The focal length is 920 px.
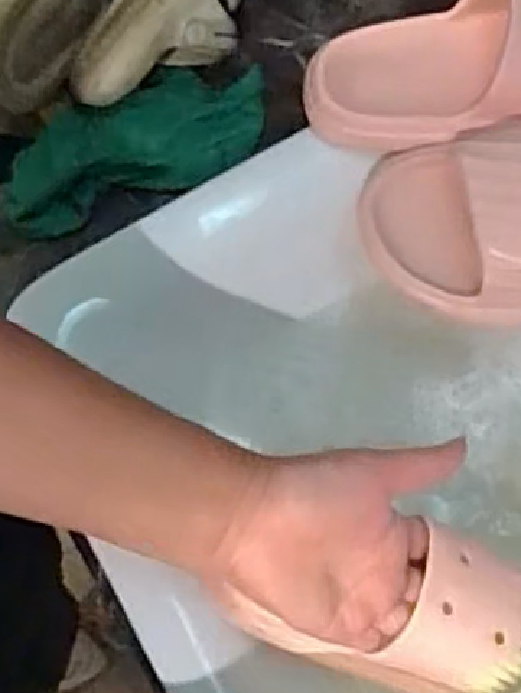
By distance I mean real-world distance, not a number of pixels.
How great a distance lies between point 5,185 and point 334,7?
0.289 m

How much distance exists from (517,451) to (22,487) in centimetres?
32.3

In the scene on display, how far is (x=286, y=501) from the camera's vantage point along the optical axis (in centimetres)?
42.8

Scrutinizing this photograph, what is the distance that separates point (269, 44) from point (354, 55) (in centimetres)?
16.6

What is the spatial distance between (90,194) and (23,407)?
32.1 centimetres

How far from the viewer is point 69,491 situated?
40.4cm

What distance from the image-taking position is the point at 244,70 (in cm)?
72.2

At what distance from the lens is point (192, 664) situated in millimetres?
506

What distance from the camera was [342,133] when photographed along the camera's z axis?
0.574 metres

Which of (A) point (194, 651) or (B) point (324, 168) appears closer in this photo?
(A) point (194, 651)

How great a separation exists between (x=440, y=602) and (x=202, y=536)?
0.132 metres

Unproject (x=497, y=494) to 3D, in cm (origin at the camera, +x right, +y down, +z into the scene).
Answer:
(14.9, 9.3, 57.1)

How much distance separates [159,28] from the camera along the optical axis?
0.632m

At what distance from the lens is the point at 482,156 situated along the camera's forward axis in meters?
0.516

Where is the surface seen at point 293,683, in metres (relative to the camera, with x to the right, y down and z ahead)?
(0.020, 0.208, 0.553)

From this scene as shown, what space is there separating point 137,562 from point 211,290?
18.3 cm

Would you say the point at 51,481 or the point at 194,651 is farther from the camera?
the point at 194,651

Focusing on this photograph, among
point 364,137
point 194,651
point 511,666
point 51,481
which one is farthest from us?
point 364,137

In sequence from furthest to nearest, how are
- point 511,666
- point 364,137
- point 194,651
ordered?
point 364,137 > point 194,651 > point 511,666

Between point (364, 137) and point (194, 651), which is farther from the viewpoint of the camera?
point (364, 137)

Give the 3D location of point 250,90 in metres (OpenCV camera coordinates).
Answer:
(-0.008, -0.195, 0.714)

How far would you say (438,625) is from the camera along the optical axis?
46.2cm

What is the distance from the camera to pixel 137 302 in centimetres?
59.7
